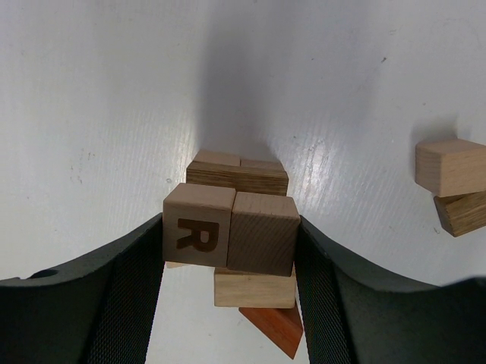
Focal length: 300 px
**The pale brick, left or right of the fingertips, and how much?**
Right by 1.6 centimeters

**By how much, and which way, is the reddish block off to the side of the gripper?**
Right by 3.2 centimeters

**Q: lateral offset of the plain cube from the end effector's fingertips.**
Right by 1.5 centimeters

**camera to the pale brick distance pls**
21.4 centimeters

